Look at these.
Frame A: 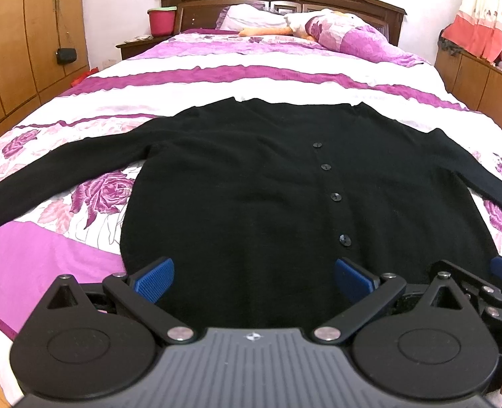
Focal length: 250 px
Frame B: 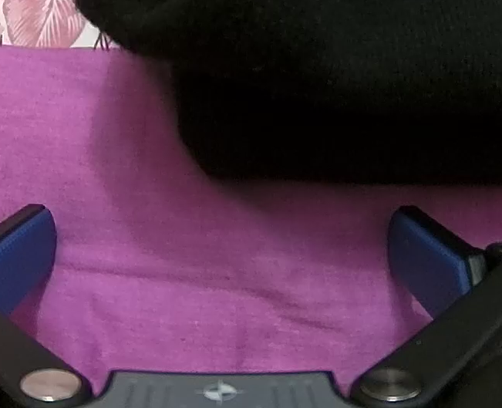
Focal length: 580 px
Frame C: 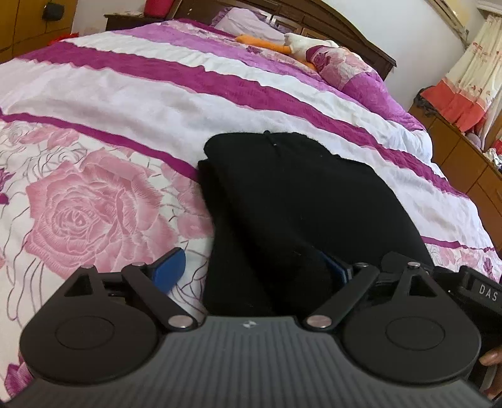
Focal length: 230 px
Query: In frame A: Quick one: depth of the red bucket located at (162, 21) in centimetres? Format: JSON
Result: {"answer_cm": 151.9}
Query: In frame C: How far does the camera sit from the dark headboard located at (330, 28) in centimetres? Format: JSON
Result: {"answer_cm": 150.4}
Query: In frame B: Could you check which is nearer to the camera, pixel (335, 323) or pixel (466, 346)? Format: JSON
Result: {"answer": "pixel (466, 346)"}
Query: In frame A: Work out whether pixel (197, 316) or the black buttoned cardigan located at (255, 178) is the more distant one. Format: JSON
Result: {"answer": "black buttoned cardigan located at (255, 178)"}
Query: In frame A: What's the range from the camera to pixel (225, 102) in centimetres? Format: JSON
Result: {"answer_cm": 42.4}
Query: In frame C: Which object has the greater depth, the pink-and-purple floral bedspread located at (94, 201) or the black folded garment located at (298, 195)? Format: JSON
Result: {"answer": "black folded garment"}
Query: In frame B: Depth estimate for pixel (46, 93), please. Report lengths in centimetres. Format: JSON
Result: {"answer_cm": 16.1}
